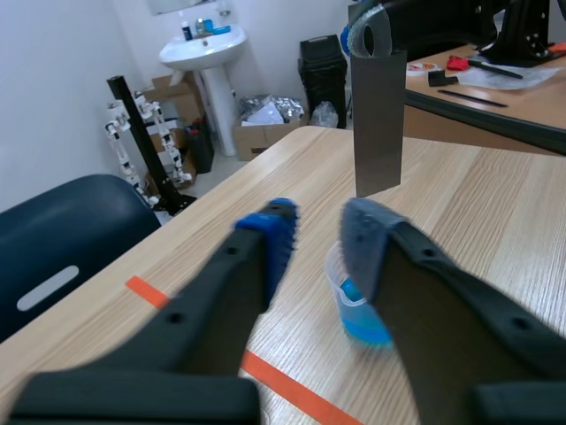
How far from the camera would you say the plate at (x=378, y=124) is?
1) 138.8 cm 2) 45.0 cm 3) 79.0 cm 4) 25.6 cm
4
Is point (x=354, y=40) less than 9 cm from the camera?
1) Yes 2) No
2
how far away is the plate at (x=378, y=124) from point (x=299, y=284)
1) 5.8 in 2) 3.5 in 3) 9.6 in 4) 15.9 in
3
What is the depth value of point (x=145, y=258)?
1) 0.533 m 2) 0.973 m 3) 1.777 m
1
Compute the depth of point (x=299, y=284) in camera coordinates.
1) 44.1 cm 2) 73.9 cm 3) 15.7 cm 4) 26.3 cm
1
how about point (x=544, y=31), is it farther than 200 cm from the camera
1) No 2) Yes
1
